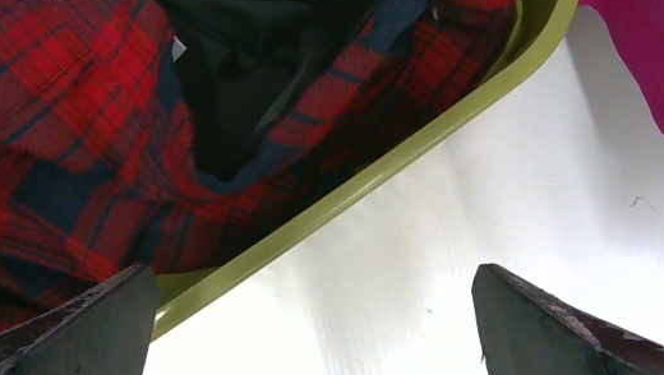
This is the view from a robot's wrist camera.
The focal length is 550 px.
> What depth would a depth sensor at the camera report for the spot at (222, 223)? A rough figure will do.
28 cm.
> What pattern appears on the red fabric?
A plaid pattern
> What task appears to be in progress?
Handling clothing or fabric in a container
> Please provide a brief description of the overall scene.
A container with an olive-green rim holds red and dark blue plaid fabric along with a piece of black fabric. It rests on a white surface, and something magenta is visible at the upper right corner. Two dark gripper fingers appear at the lower edges of the view.
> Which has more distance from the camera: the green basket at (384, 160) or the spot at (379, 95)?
The spot at (379, 95).
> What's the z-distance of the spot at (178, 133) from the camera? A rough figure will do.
25 cm.
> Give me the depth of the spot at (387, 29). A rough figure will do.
18 cm.
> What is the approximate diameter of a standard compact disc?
A standard compact disc is approximately 12 centimetres in diameter.
